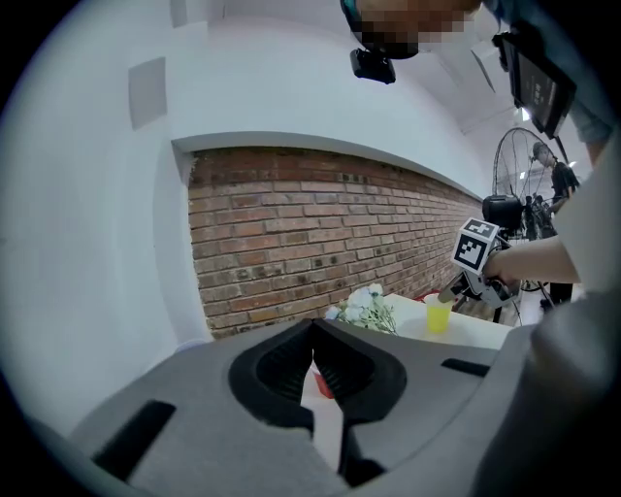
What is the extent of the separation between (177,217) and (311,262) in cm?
56.1

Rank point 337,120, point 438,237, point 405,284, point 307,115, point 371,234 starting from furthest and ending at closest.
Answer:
point 438,237
point 405,284
point 371,234
point 337,120
point 307,115

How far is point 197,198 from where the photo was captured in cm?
48.4

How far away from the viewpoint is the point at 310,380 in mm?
209

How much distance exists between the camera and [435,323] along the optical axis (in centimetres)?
25.9

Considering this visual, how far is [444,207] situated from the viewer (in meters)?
1.13

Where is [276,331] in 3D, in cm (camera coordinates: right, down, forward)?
(-2.2, 5.3, 8.5)

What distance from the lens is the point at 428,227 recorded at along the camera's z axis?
98.4 cm

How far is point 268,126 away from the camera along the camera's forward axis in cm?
43.1

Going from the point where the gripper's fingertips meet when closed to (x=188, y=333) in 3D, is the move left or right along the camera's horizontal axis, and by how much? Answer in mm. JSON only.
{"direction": "left", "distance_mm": 405}

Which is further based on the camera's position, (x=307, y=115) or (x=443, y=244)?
(x=443, y=244)

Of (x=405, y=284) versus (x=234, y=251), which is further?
(x=405, y=284)

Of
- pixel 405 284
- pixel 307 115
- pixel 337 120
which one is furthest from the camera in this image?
pixel 405 284

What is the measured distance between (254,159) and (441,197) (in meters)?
1.62

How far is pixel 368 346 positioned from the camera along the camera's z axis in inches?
2.58

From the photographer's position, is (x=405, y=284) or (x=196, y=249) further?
(x=405, y=284)

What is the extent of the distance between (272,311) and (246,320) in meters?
0.11

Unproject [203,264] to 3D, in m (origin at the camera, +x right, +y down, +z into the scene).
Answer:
(-0.415, 0.064, 0.490)

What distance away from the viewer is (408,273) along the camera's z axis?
34.42 inches

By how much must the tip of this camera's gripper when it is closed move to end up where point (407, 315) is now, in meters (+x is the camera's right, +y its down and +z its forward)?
(0.274, 0.146, 0.250)

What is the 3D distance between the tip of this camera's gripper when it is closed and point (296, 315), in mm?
562

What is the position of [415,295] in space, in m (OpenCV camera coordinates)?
(0.765, 0.347, 0.905)

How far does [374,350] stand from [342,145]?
2.451ft

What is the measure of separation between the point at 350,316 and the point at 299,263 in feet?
1.14

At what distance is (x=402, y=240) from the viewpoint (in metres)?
0.85

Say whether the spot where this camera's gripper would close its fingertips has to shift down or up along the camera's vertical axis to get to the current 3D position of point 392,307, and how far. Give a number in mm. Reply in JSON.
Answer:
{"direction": "down", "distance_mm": 143}

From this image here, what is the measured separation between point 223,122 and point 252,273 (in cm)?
57.7
